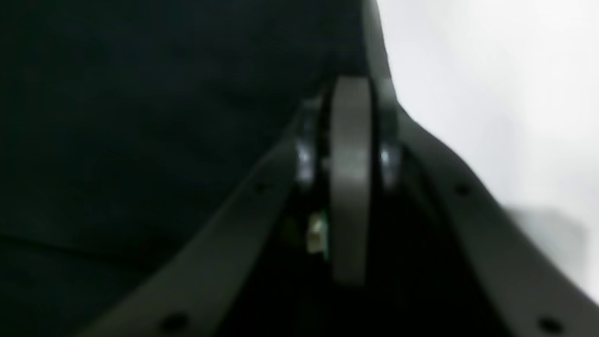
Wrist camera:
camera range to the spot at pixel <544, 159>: 13.3 centimeters
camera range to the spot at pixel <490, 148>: 13.8 centimeters
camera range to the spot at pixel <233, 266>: 7.0 centimeters
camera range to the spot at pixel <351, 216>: 9.8 centimeters
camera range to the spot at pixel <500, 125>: 13.8 centimeters
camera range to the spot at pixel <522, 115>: 13.6 centimeters
